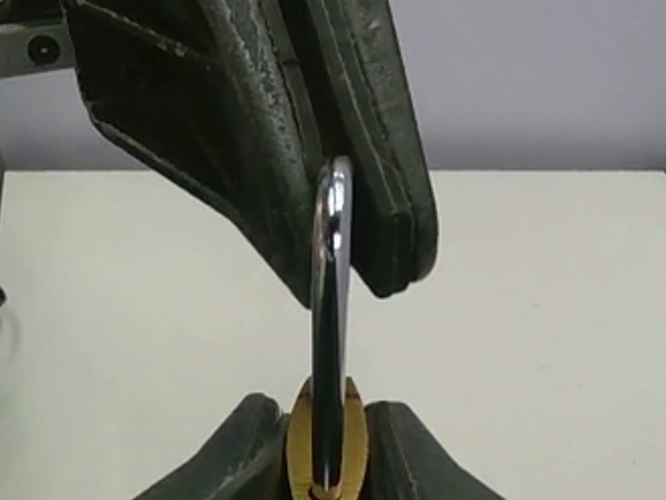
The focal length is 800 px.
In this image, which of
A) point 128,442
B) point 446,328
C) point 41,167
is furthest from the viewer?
point 41,167

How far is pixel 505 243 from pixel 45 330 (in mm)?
421

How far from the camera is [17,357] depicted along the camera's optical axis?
1.898 feet

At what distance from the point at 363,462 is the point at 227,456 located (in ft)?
0.084

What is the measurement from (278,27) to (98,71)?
0.180 feet

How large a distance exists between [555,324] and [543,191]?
0.196 metres

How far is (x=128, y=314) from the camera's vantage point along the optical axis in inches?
24.58

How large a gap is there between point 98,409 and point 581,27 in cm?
57.9

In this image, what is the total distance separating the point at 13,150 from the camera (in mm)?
765

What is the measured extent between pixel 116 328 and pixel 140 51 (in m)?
0.494

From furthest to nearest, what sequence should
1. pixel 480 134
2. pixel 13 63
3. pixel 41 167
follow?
1. pixel 480 134
2. pixel 41 167
3. pixel 13 63

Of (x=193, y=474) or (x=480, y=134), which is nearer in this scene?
(x=193, y=474)

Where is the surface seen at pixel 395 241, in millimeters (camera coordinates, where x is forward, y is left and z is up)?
(105, -8, 1)

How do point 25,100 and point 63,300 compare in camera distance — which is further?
point 25,100

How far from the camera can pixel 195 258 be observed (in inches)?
26.87

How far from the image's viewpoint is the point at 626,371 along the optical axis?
66.3 centimetres

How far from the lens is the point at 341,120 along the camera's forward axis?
4.09 inches

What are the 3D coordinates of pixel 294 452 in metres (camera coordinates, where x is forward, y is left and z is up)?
(0.122, 0.006, -0.032)

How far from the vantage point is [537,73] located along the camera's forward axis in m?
0.822

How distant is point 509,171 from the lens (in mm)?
857

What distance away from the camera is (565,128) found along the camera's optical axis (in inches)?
34.65

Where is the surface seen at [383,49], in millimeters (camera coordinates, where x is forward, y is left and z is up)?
(107, -7, 26)

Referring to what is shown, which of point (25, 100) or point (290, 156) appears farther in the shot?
point (25, 100)
